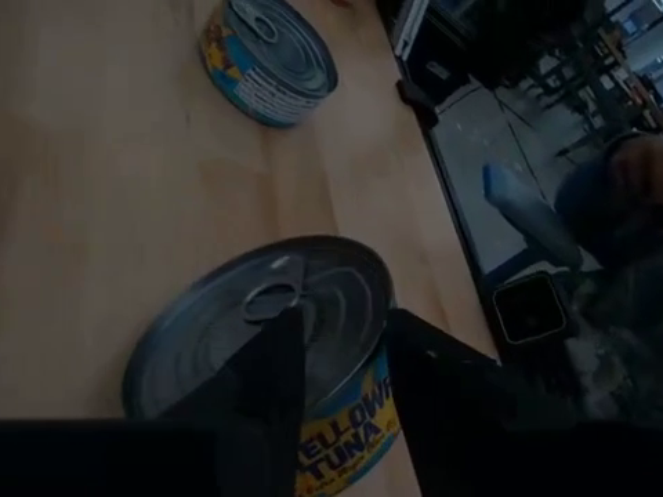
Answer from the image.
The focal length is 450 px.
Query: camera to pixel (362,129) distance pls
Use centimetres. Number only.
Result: 35.9
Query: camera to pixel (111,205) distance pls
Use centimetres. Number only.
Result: 17.7
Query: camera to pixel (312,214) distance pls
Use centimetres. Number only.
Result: 26.5
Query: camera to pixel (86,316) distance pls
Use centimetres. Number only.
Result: 15.1
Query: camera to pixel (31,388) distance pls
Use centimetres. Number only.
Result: 13.0
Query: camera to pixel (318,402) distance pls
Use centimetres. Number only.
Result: 10.2
